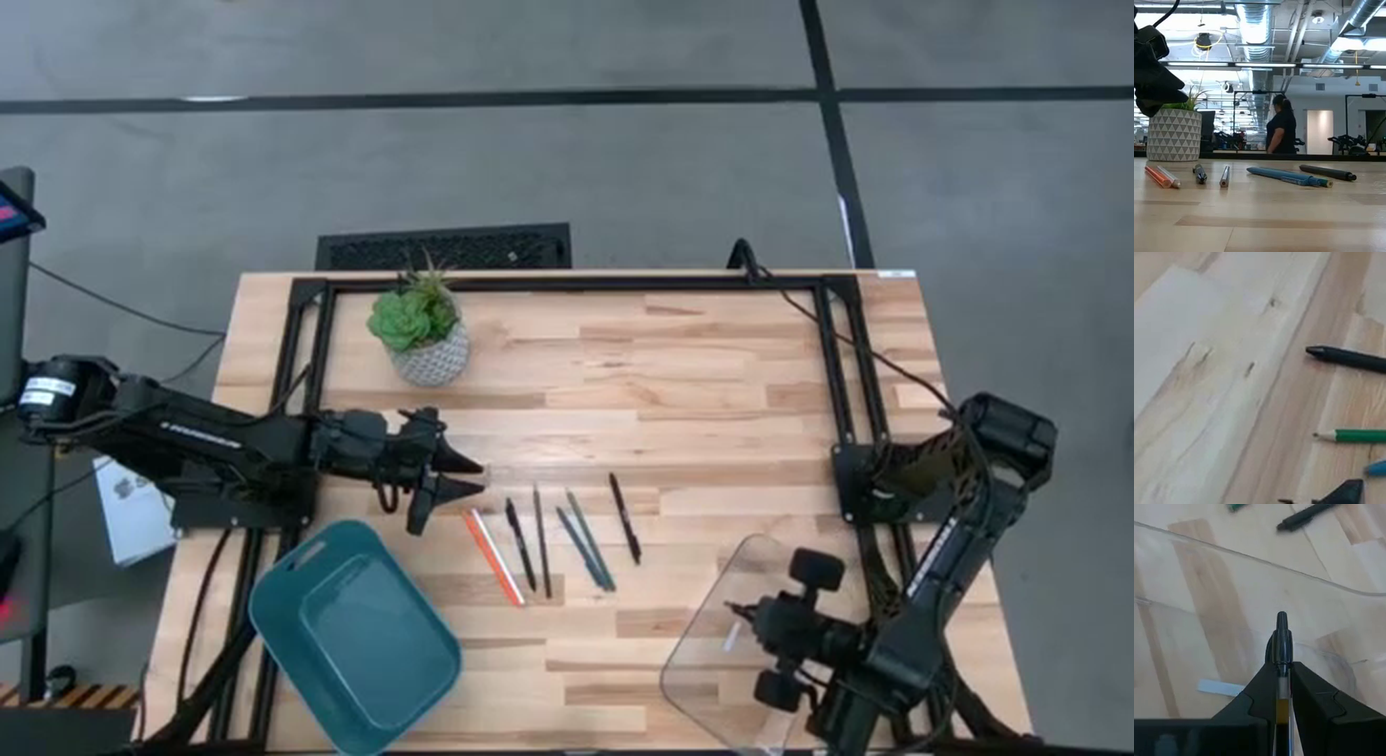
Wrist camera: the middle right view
From where the picture was taken, the point at 1345,470 is about 254 mm away.
Along the optical axis, the point at 1287,261 is offset behind the point at 1246,397 by 127 mm.
In this image, the depth of the point at 1202,426 is roughly 260 mm.
From where the picture was taken, the point at 1149,448 is about 243 mm away.
From where the picture was taken, the point at 1349,268 is about 427 mm away.
The distance from the camera to the point at 1296,353 is 322 mm.
